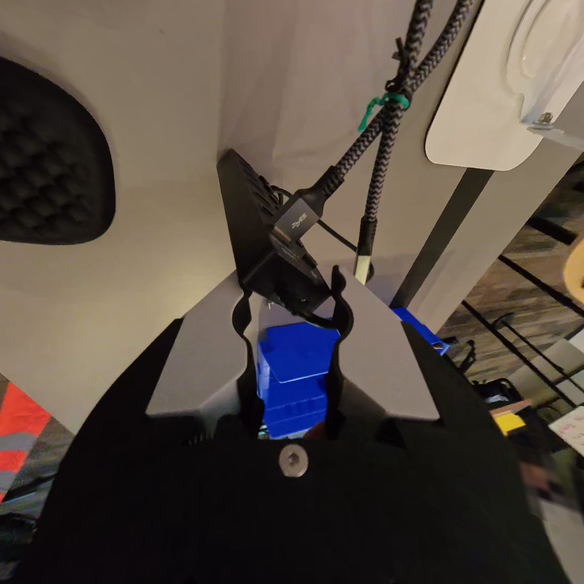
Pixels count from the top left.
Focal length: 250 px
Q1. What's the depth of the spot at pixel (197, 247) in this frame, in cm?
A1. 27.0 centimetres

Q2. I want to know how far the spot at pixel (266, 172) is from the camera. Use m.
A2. 0.238 metres

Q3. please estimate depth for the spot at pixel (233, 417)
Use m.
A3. 0.061 metres

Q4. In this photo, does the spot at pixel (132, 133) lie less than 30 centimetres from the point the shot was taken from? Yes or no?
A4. yes

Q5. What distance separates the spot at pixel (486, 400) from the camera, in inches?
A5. 88.6 inches

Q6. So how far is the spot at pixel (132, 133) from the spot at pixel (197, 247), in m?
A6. 0.110 metres

